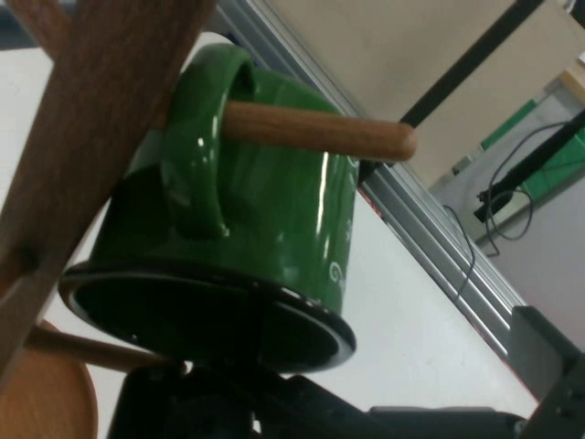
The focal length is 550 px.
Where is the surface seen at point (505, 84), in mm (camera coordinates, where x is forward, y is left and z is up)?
(765, -291, 185)

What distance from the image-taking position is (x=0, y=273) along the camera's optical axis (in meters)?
0.16

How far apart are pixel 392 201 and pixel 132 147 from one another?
0.75 m

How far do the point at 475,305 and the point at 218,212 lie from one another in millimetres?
775

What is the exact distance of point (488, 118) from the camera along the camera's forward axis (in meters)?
0.80

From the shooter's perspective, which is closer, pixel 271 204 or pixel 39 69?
pixel 271 204

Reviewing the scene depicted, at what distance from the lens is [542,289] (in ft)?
3.28

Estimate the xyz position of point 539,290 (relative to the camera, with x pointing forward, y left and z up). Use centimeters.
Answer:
(100.3, -44.3, -12.8)

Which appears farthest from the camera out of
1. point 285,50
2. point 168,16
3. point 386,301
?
point 285,50

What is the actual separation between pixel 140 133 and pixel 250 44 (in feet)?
2.72

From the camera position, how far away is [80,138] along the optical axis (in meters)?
0.14

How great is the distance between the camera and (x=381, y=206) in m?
0.88

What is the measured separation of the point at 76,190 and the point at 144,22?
55mm

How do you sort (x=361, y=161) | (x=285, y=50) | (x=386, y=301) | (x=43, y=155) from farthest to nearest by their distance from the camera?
(x=285, y=50)
(x=361, y=161)
(x=386, y=301)
(x=43, y=155)

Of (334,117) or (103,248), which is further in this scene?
(103,248)

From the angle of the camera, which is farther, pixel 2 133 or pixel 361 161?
pixel 361 161

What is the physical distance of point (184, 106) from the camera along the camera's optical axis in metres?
0.14

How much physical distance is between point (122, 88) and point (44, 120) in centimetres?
2.5

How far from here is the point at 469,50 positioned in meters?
0.63

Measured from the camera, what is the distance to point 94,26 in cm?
12.6

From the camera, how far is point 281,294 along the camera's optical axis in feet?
0.49

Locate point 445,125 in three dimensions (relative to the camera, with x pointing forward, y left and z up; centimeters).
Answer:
(83.3, -22.9, 14.0)
